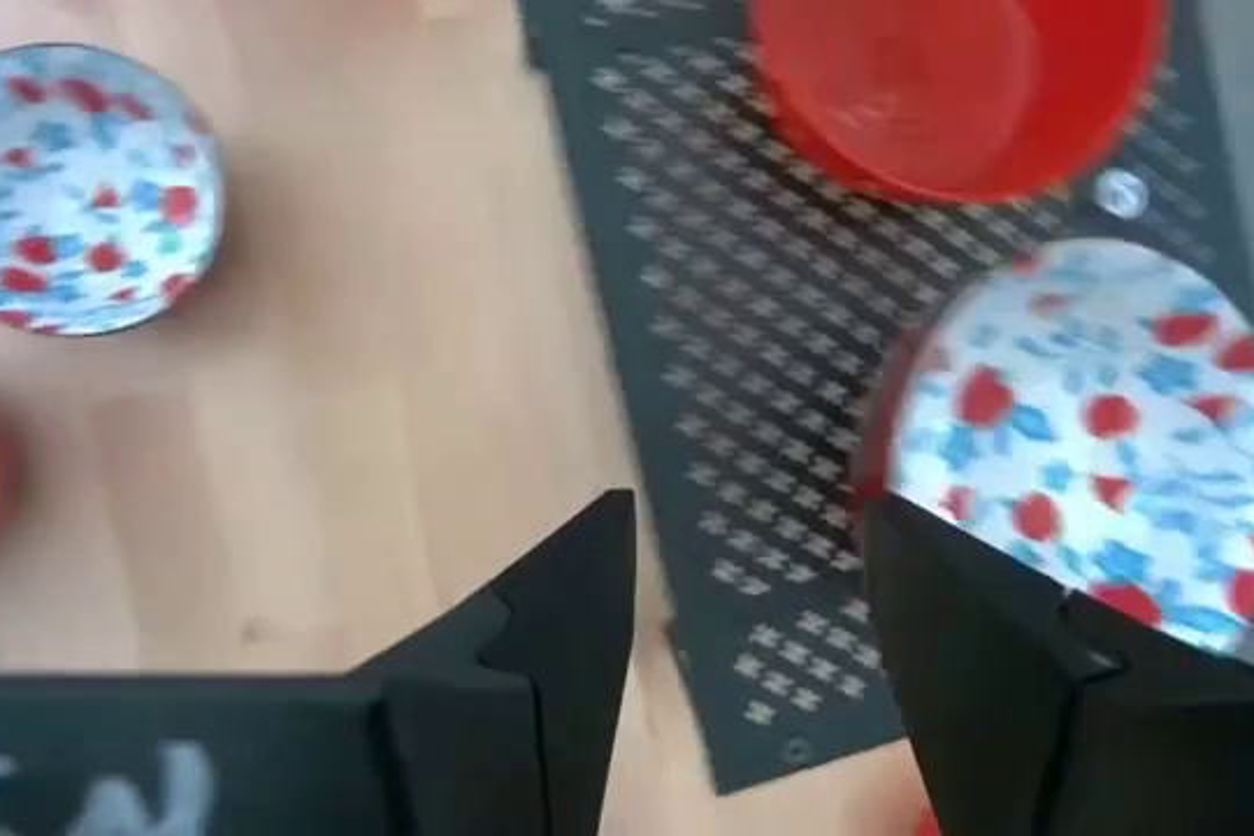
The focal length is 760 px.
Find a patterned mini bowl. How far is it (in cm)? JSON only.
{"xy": [77, 149], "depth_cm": 34.2}
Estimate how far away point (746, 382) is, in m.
0.248
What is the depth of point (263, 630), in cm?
37.0
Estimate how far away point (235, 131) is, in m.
0.367
